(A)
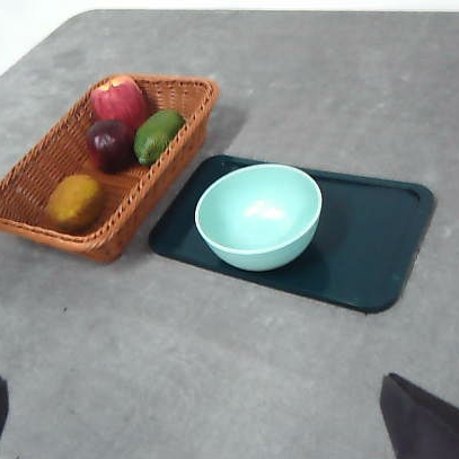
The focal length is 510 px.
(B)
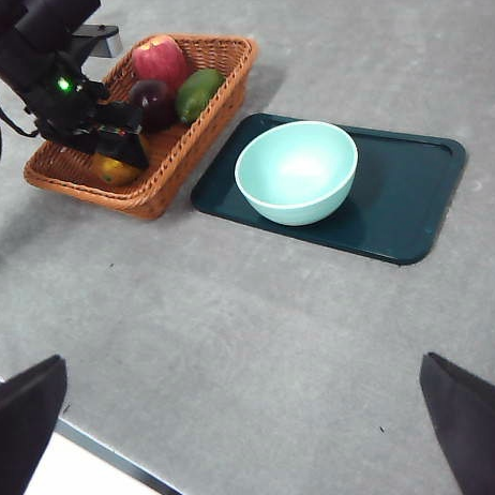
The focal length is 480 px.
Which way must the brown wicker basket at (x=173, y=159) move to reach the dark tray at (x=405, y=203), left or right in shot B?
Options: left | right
right

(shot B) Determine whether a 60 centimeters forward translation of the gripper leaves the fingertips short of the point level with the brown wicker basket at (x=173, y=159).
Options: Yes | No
No

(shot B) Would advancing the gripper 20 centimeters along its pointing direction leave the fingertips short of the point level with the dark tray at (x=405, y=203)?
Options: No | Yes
Yes

